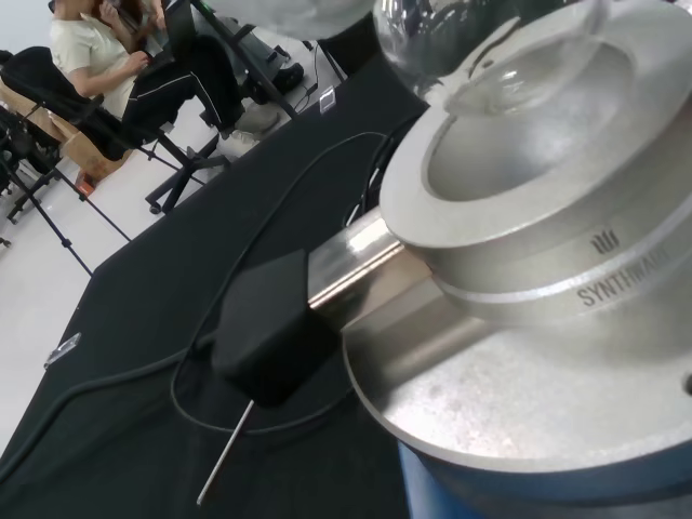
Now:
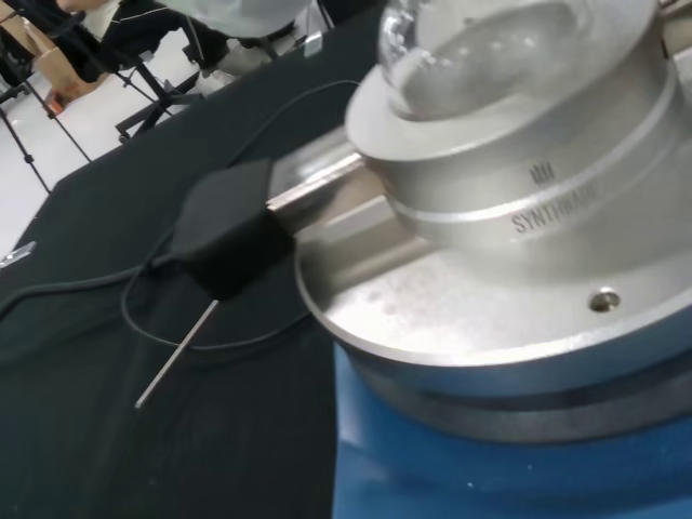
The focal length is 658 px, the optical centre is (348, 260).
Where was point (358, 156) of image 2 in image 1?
[398, 242]
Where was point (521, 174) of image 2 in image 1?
[582, 246]
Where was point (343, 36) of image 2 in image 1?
[357, 86]
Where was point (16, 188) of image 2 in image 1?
[58, 272]
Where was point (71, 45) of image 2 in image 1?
[94, 129]
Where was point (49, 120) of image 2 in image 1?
[81, 202]
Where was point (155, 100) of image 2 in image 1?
[179, 168]
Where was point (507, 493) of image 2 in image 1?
out of view
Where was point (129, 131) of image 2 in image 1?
[159, 201]
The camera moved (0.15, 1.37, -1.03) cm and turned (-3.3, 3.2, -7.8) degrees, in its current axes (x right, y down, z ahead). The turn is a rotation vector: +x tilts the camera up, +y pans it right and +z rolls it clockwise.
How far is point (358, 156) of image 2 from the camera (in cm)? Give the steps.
In image 1: (398, 242)
Lens distortion: small
Without the rotation = (398, 242) rotated by (3.3, -3.2, 7.8) degrees = (366, 209)
Shift in y = 209 - 156 = 53 px
Pixels from centre = 209 - 260 = -51 px
Depth = (focal length × move down - pixels from centre × move ahead) / shift = (658 × 1.37 - (-51) × (-1.03)) / 53 = (901.46 - 52.53) / 53 = 848.93 / 53 = 16.0 cm
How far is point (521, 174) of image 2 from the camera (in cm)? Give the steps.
In image 1: (582, 246)
Lens distortion: small
Without the rotation = (582, 246) rotated by (3.3, -3.2, 7.8) degrees = (544, 238)
Shift in y = 238 - 174 = 64 px
Pixels from centre = 238 - 260 = -22 px
Depth = (focal length × move down - pixels from centre × move ahead) / shift = (658 × 1.37 - (-22) × (-1.03)) / 64 = (901.46 - 22.66) / 64 = 878.8 / 64 = 13.7 cm
